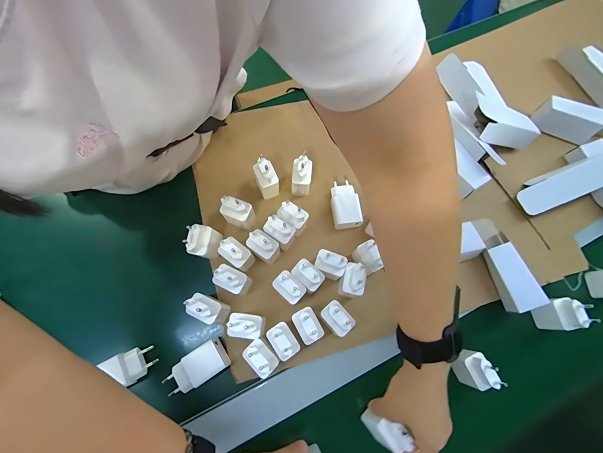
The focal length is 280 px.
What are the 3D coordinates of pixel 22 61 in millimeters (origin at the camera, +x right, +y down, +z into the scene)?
(-130, -77, 133)

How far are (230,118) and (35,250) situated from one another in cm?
32.5

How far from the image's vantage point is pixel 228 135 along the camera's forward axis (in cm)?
47.4

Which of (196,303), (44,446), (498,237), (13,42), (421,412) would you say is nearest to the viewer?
(13,42)

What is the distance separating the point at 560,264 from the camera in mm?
417

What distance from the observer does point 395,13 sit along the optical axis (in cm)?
14.9

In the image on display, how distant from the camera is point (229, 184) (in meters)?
0.445

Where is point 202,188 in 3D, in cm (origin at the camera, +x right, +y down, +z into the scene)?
(-15.4, -6.0, 44.4)

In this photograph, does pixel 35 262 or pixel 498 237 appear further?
pixel 498 237

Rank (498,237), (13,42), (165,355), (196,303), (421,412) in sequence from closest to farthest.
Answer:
(13,42)
(421,412)
(196,303)
(165,355)
(498,237)

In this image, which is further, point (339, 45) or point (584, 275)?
point (584, 275)

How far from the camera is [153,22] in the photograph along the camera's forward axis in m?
0.150

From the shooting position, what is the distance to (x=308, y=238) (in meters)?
0.436

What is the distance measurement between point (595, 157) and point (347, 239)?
401 mm

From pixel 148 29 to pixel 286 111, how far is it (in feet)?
1.176

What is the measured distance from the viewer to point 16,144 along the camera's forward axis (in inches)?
6.61

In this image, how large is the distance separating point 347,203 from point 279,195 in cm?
10.7

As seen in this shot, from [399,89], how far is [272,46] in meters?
0.090

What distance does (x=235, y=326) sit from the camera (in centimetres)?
32.6

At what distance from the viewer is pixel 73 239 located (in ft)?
1.247

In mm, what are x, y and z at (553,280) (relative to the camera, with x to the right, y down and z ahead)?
(373, 81, 422)

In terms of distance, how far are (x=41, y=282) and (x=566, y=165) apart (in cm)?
78.1

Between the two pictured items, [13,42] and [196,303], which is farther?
[196,303]
